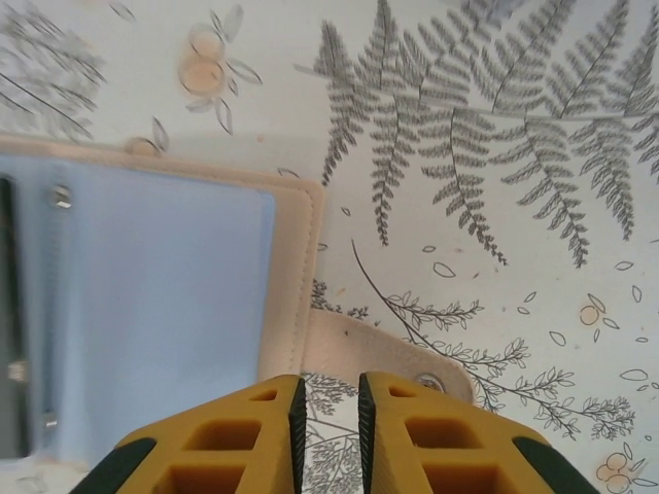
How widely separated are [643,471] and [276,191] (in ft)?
0.586

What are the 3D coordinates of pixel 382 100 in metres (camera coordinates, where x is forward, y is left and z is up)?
(0.130, -0.017, 0.047)

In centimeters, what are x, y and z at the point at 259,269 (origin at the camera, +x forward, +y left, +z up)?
(13.3, 2.3, -0.8)

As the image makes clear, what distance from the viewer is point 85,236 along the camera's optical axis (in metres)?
0.125

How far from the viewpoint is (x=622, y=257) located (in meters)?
0.145

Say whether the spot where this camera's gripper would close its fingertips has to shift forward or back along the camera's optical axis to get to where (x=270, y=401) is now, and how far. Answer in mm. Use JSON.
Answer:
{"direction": "back", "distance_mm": 18}

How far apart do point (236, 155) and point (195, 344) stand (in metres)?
0.063

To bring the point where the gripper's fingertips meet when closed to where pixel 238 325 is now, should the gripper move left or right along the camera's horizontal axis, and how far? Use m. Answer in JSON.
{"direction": "left", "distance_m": 0.031}

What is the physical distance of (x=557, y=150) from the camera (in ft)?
0.451

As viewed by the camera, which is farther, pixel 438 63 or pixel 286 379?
pixel 438 63

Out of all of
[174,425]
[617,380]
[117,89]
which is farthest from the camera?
[617,380]

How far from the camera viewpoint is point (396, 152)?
0.132 meters

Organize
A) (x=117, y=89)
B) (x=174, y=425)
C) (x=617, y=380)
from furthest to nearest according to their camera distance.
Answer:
(x=617, y=380)
(x=117, y=89)
(x=174, y=425)

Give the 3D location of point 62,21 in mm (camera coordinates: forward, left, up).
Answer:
(118, 78, 66)

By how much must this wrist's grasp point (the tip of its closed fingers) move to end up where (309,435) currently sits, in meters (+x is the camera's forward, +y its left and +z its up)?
(0.049, 0.008, -0.033)

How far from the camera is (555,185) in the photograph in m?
0.139

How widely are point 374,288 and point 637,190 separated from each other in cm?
10.0

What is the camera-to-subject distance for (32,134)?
121 millimetres

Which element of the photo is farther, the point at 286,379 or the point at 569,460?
the point at 569,460

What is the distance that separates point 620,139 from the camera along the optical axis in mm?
139

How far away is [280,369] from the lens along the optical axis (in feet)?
0.454

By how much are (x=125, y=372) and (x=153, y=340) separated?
1.5cm

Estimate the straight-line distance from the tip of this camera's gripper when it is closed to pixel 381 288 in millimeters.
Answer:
52

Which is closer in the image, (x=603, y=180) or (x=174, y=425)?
(x=174, y=425)

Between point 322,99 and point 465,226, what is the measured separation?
0.209ft

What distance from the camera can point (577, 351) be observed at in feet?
0.488

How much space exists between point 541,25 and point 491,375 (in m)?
0.121
